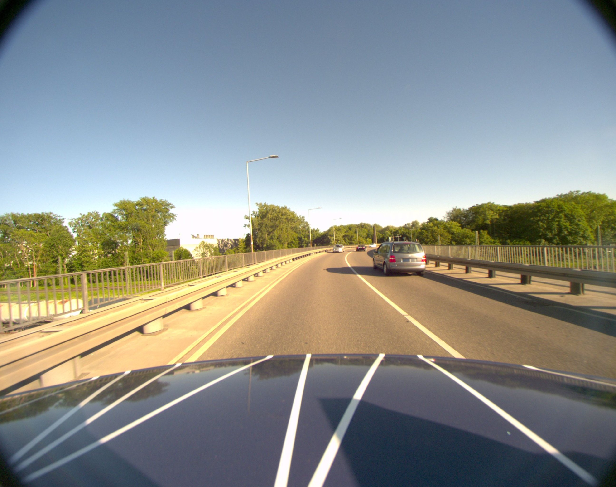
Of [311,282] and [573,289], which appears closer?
[573,289]

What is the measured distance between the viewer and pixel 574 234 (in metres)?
72.4

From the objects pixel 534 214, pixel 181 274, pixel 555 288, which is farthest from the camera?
pixel 534 214

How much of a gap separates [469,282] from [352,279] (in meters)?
4.41

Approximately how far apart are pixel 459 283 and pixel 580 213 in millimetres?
107842

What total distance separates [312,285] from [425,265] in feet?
14.6

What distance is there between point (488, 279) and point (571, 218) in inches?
4094

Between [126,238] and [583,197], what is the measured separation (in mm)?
164005

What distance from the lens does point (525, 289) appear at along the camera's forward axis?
21.6ft

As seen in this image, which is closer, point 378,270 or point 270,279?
point 270,279

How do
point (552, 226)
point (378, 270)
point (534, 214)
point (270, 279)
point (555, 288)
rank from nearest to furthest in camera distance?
point (555, 288)
point (270, 279)
point (378, 270)
point (552, 226)
point (534, 214)

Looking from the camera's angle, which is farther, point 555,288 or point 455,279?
point 455,279

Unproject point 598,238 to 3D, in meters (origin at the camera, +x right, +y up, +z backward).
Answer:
(101.97, 2.60, -76.19)

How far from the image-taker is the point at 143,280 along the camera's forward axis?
22.5 feet

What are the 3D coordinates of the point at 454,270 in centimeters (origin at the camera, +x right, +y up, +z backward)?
(706, -117, -1055)

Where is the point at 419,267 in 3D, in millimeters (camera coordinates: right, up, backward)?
(4196, -831, -8225)

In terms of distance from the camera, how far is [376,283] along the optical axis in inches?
351

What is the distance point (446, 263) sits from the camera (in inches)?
414

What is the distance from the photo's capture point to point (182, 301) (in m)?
3.99

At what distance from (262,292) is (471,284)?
7725 mm

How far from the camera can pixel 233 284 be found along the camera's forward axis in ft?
21.1

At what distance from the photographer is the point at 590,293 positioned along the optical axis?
582 cm

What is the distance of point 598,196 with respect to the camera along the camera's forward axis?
74.3 meters
